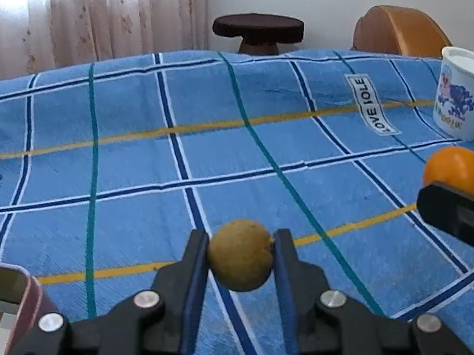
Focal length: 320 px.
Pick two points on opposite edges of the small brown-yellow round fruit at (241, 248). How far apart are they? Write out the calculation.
Actual span ≈ 2.7 cm
Edge pixels: (241, 218), (241, 292)
Span in the image = 292 - 218 = 74 px
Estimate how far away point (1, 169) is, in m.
0.256
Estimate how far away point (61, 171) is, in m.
0.259
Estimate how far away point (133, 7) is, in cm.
148.8
